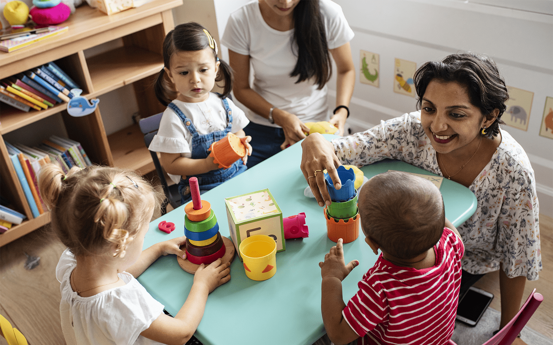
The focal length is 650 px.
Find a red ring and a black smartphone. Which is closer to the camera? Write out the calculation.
Red ring: at (206, 258), depth: about 131.3 cm
Black smartphone: at (473, 306), depth: about 185.9 cm
Compare the depths: 131.3 < 185.9
Closer to the camera: red ring
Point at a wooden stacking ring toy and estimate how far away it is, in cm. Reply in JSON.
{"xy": [202, 234], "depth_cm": 129.4}
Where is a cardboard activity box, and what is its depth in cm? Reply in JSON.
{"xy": [255, 218], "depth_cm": 128.8}
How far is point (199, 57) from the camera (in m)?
1.710
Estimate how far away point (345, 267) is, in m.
1.265
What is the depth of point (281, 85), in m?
2.139
